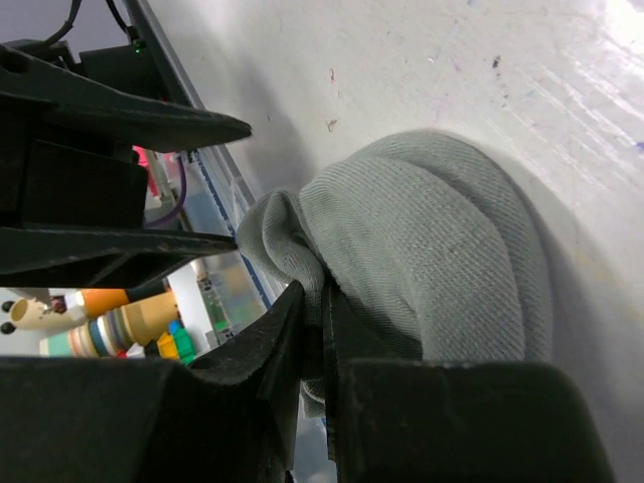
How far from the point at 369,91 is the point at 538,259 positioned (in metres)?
0.055

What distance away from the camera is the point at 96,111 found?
139mm

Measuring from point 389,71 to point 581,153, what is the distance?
46mm

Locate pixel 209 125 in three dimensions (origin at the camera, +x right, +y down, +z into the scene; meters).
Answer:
(-0.043, -0.041, 0.140)

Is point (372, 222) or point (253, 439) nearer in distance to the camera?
point (253, 439)

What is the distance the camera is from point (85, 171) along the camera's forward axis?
176 mm

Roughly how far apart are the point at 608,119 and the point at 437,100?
3.2cm

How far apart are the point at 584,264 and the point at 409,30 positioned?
0.175ft

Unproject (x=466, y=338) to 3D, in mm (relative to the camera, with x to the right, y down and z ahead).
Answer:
(25, 18, 73)

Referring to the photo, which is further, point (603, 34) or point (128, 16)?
point (128, 16)

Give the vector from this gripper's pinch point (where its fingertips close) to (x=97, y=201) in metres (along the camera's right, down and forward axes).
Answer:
(-0.102, -0.036, 0.031)

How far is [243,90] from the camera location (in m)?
0.187

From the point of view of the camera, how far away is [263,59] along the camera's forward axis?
15.1cm

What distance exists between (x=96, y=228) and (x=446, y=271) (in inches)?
4.89

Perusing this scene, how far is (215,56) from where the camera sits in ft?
0.688

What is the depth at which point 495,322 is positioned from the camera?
7.0 centimetres

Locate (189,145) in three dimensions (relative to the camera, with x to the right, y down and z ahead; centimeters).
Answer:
(-5.9, -3.9, 16.5)

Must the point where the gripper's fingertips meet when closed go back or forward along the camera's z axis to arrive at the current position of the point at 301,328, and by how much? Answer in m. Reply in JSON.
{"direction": "back", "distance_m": 0.027}

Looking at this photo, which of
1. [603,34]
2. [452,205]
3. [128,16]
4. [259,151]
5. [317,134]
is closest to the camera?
[603,34]

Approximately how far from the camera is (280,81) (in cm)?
14.3

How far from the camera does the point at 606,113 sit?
5.0 cm

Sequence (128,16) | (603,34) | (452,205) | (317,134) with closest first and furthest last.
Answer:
(603,34) < (452,205) < (317,134) < (128,16)

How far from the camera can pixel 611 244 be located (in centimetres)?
5.6

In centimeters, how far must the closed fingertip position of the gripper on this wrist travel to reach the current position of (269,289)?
13.7

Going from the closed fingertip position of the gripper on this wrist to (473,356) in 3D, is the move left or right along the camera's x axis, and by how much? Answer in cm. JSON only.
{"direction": "right", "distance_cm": 3.2}

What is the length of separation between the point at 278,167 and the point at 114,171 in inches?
3.10

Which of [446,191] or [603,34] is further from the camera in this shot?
[446,191]
